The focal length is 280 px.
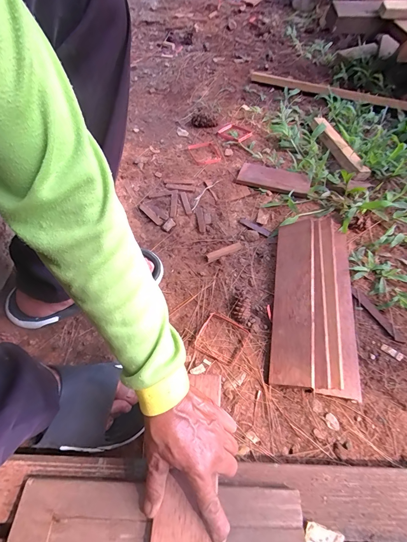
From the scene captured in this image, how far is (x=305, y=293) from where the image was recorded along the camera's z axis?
0.458 meters

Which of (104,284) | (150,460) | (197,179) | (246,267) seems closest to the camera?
(104,284)

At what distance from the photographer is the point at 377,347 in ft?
1.479

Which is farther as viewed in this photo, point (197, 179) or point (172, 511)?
point (197, 179)

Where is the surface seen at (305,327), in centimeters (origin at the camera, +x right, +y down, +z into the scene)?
(15.5, 8.6, 43.3)

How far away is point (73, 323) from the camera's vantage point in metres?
0.482

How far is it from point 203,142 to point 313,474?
713 mm

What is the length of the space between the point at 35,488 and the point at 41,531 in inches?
1.54

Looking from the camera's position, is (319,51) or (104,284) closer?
(104,284)

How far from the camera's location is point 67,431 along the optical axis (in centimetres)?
36.4

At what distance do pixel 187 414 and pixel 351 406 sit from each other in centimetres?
26.2

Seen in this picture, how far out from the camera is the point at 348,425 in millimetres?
400

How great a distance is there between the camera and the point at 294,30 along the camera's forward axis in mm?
1124

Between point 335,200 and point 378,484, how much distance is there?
486 mm

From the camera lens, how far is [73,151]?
21.3cm

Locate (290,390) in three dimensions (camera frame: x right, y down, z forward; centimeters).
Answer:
(13.1, 17.9, 42.6)

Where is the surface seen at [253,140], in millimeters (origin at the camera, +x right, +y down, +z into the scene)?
(131, -342, 744)

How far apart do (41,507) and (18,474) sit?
57 mm

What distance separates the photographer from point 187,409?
0.973 ft

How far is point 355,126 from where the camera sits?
740mm

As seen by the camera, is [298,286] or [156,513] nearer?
[156,513]

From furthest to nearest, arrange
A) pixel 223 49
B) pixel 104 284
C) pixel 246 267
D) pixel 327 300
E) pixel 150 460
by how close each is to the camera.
pixel 223 49 → pixel 246 267 → pixel 327 300 → pixel 150 460 → pixel 104 284

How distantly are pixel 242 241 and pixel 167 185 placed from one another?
23.0 centimetres
